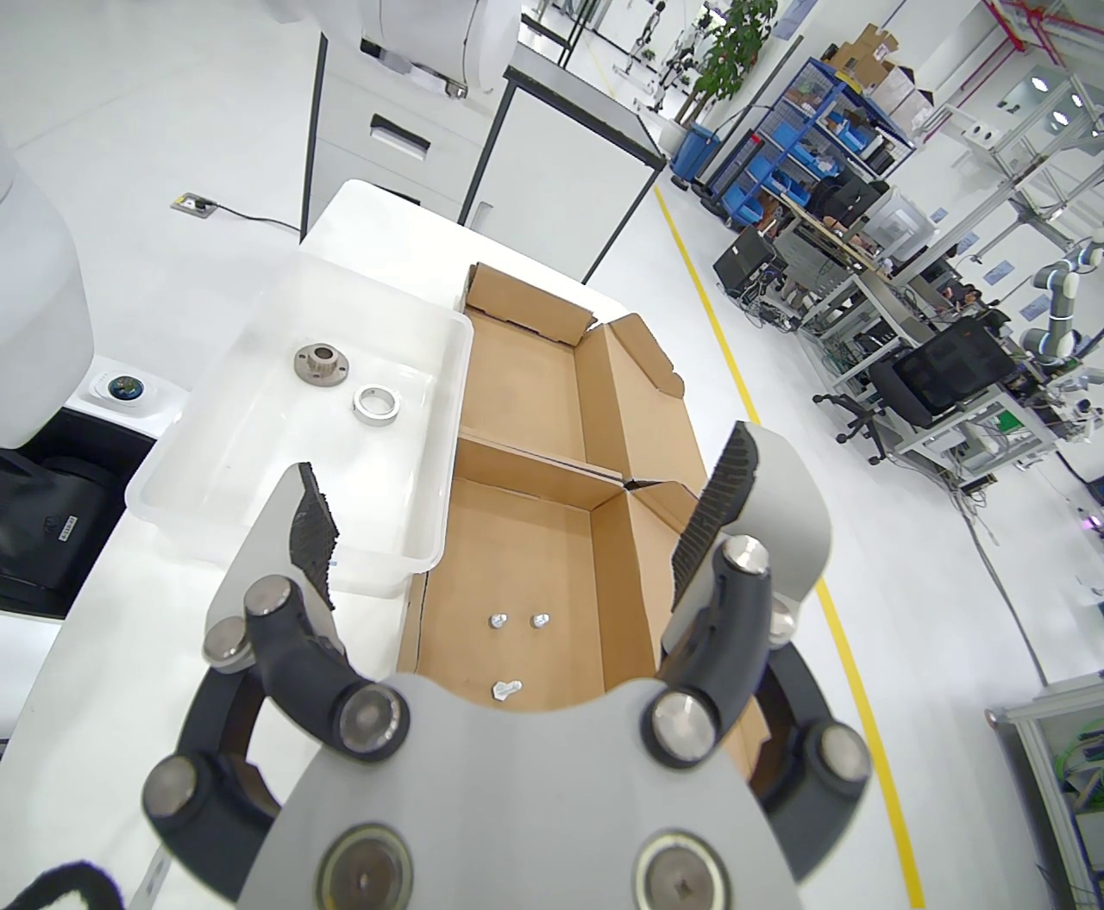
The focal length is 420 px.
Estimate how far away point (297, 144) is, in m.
1.876
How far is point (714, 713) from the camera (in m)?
0.060
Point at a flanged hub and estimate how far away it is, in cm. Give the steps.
Position in the image: (323, 361)
Edge pixels: (321, 344), (321, 386)
Size in pixels = 386 - 344 = 42 px
True size ≈ 4.7 cm
Depth = focal length * true size / size in pixels = 420 * 4.7 / 42 = 47.0 cm
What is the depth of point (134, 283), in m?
1.135
